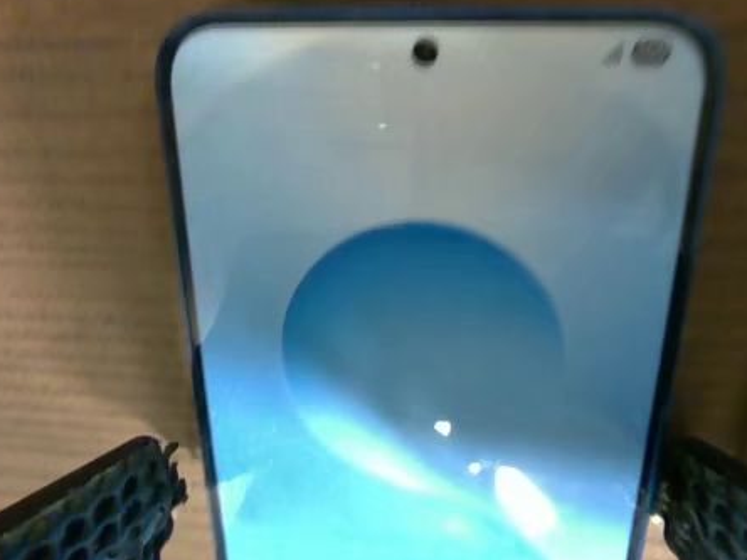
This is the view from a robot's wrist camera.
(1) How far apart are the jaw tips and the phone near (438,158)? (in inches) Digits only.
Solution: 2.1
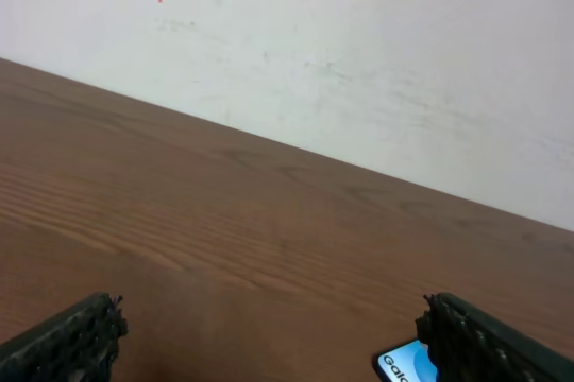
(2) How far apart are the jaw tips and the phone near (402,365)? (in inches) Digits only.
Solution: 9.8
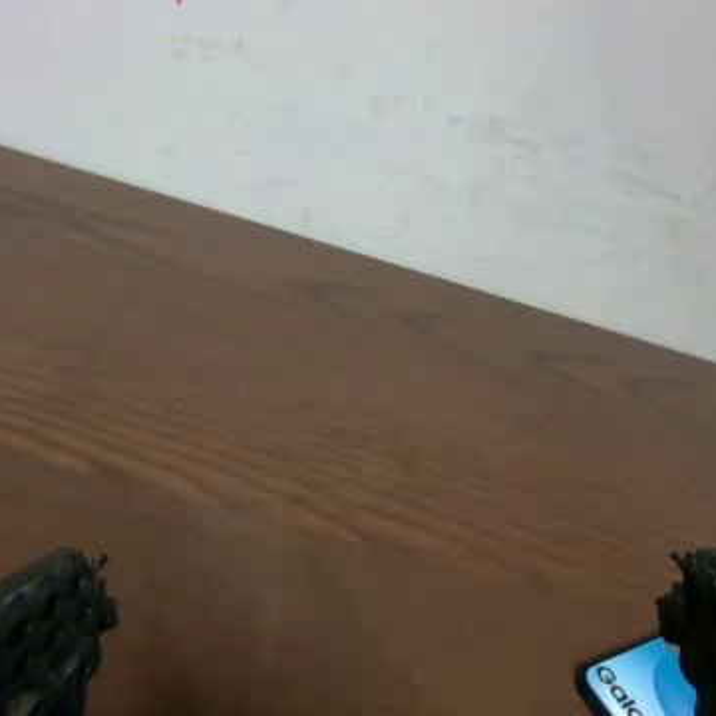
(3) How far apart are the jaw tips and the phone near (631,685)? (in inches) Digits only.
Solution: 9.8
